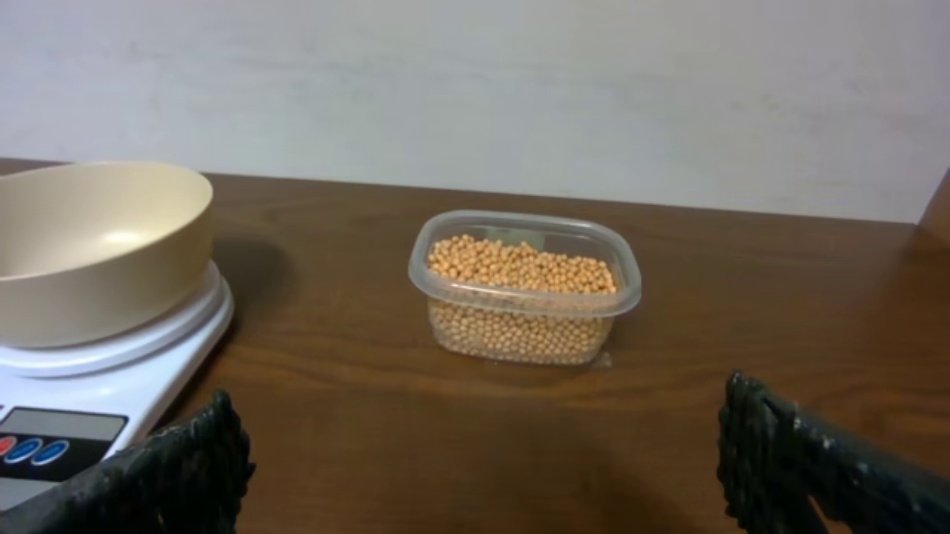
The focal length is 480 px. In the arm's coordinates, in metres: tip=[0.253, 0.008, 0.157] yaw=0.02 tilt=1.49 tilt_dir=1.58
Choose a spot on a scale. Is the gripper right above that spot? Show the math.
Scale: pixel (86, 393)
Where the gripper would land: below the image
Error right in the image ≈ -0.219 m
Error up in the image ≈ 0.142 m
Image right, in the arm's axes = (cos(yaw), sin(yaw)) = (cos(0.02), sin(0.02)) = (1.000, 0.020)
Image up, in the arm's axes = (-sin(yaw), cos(yaw)) = (-0.020, 1.000)
Move = error right × image right + error up × image up = -0.219 × (1.000, 0.020) + 0.142 × (-0.020, 1.000) = (-0.222, 0.138) m
New position = tip + move = (0.253, 0.008) + (-0.222, 0.138) = (0.031, 0.146) m
Length of the move = √((-0.222)² + 0.138²) = 0.261 m
Lined up (within 0.02 m)? 0.261 ≥ 0.02, so no
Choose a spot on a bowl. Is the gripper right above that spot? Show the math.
Bowl: pixel (104, 221)
Where the gripper would land: below the image
Error right in the image ≈ -0.281 m
Error up in the image ≈ 0.273 m
Image right, in the arm's axes = (cos(yaw), sin(yaw)) = (cos(0.02), sin(0.02)) = (1.000, 0.020)
Image up, in the arm's axes = (-sin(yaw), cos(yaw)) = (-0.020, 1.000)
Move = error right × image right + error up × image up = -0.281 × (1.000, 0.020) + 0.273 × (-0.020, 1.000) = (-0.286, 0.267) m
New position = tip + move = (0.253, 0.008) + (-0.286, 0.267) = (-0.033, 0.275) m
Length of the move = √((-0.286)² + 0.267²) = 0.391 m
Lined up (within 0.02 m)? 0.391 ≥ 0.02, so no
